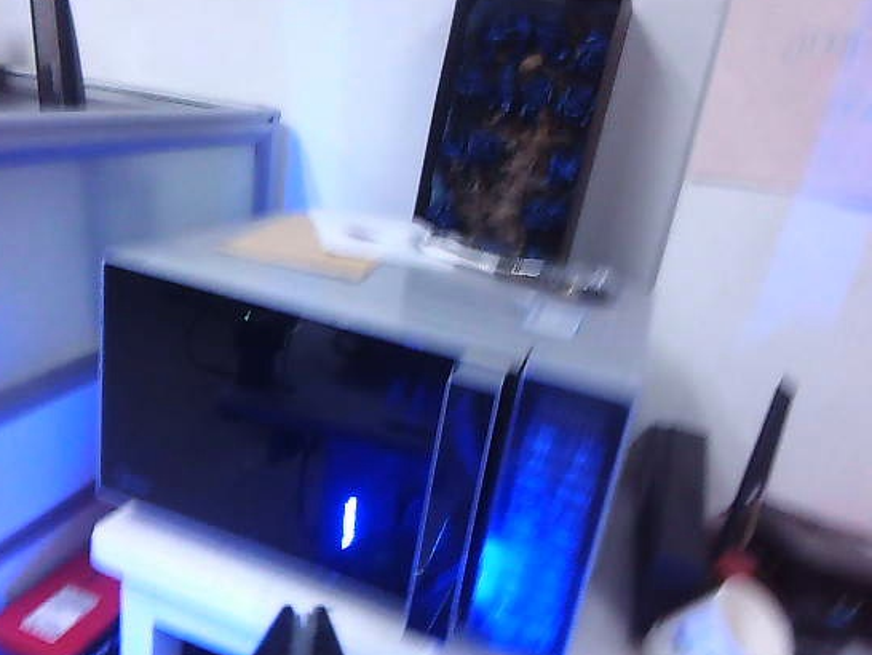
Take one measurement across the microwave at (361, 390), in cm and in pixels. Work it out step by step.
Actual span ≈ 28.8 cm
Edge pixels: (333, 573), (381, 265)
Apparent span = √((381 - 333)² + (573 - 265)²) = 312 px
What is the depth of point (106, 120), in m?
0.797
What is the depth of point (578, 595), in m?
0.543
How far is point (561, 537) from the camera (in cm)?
53.4
